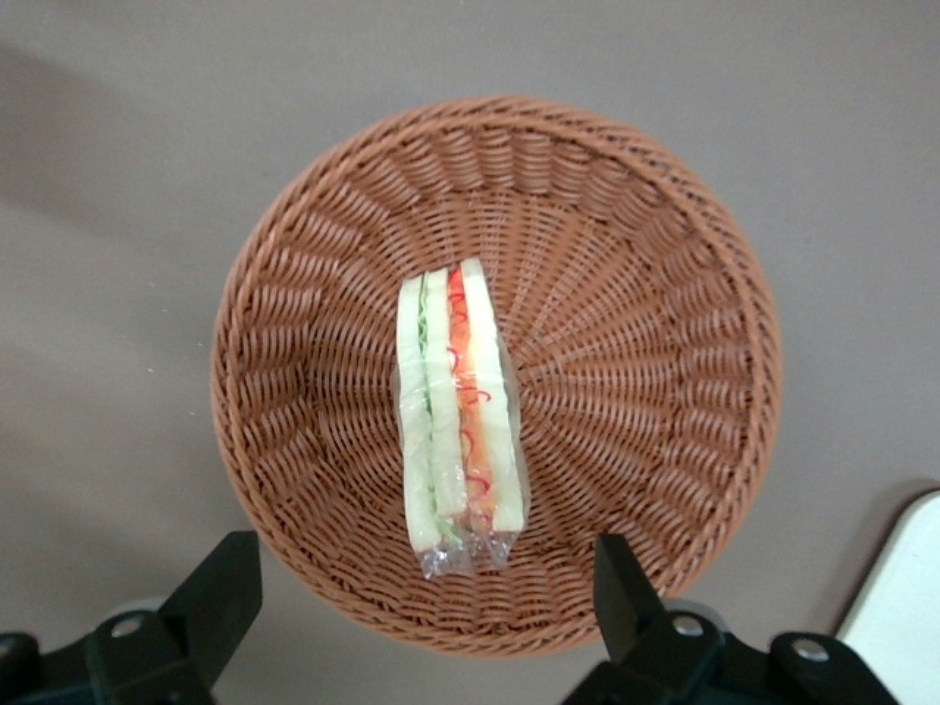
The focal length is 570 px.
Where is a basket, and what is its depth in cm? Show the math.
Location: (633, 294)
Opposite edges: (246, 509), (744, 241)
Apparent span = √((744 - 246)² + (509 - 241)²) = 566 px
Actual span ≈ 29.0 cm
Distance = focal length × actual span / apparent span = 570 × 29.0 / 566 = 29.2 cm
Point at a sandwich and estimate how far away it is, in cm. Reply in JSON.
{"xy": [460, 411], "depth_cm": 24.6}
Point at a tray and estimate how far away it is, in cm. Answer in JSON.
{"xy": [905, 616], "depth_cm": 36.1}
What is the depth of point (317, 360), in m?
0.336
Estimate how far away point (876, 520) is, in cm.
35.5
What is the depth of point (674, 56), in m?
0.321
